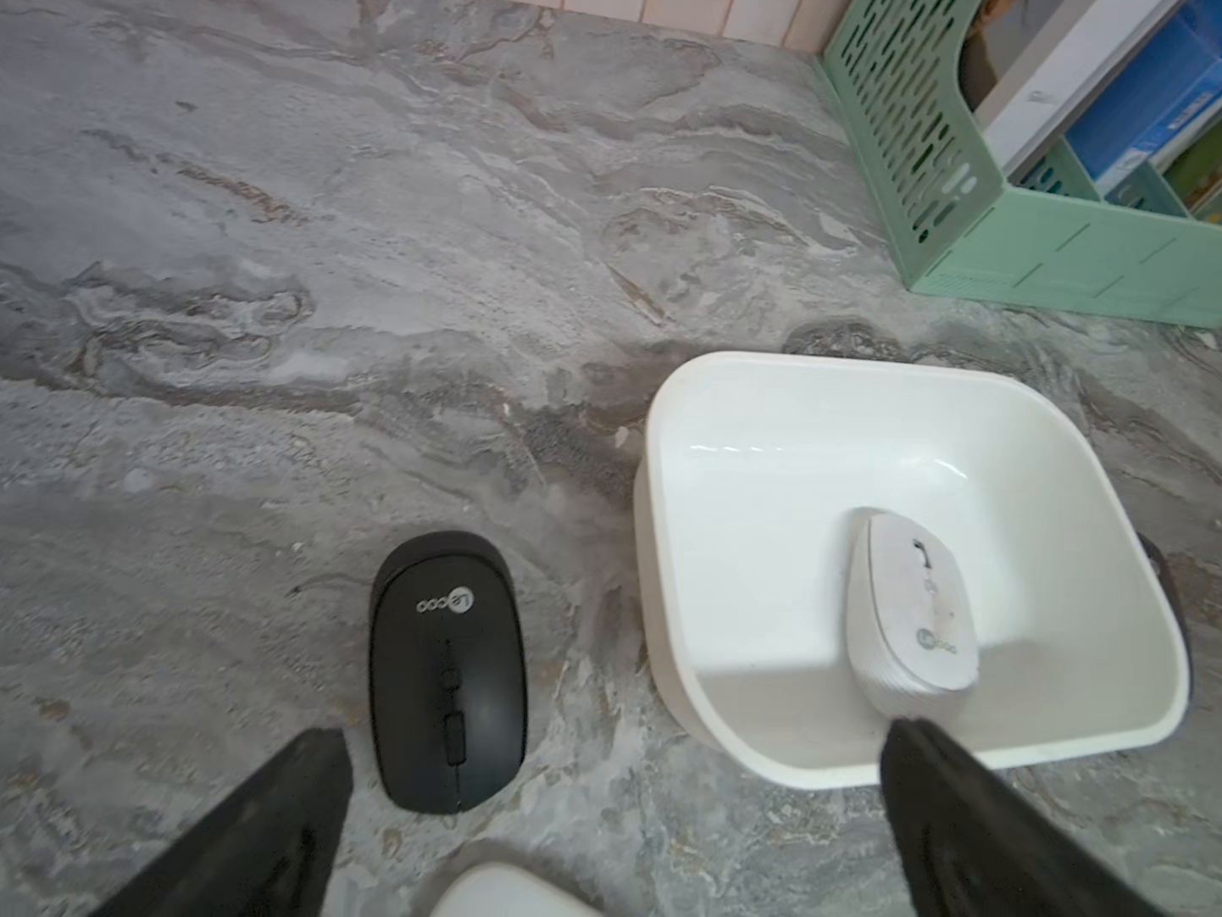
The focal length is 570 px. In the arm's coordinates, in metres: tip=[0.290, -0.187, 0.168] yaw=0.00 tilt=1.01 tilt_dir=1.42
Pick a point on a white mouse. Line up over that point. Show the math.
White mouse: at (909, 622)
Where the gripper would land: (525, 758)
Gap right in the picture ≈ 0.166 m
Gap up in the picture ≈ 0.050 m
Picture right, in the arm's axes = (cos(yaw), sin(yaw)) = (cos(0.00), sin(0.00)) = (1.000, 0.000)
Picture up, in the arm's axes = (-sin(yaw), cos(yaw)) = (0.000, 1.000)
Move = gap right × picture right + gap up × picture up = 0.166 × (1.000, 0.000) + 0.050 × (0.000, 1.000) = (0.166, 0.050) m
Target = tip + move = (0.290, -0.187) + (0.166, 0.050) = (0.456, -0.137) m
Distance to move = √(0.166² + 0.050²) = 0.173 m
Lined up already (within 0.02 m)? 0.173 ≥ 0.02, so no
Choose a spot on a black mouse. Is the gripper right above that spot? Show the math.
Black mouse: at (446, 632)
Where the gripper would land: (525, 758)
Gap right in the picture ≈ -0.034 m
Gap up in the picture ≈ 0.038 m
Picture right, in the arm's axes = (cos(yaw), sin(yaw)) = (cos(0.00), sin(0.00)) = (1.000, 0.000)
Picture up, in the arm's axes = (-sin(yaw), cos(yaw)) = (0.000, 1.000)
Move = gap right × picture right + gap up × picture up = -0.034 × (1.000, 0.000) + 0.038 × (0.000, 1.000) = (-0.034, 0.038) m
Target = tip + move = (0.290, -0.187) + (-0.034, 0.038) = (0.256, -0.149) m
Distance to move = √((-0.034)² + 0.038²) = 0.051 m
Lined up (within 0.02 m)? 0.051 ≥ 0.02, so no
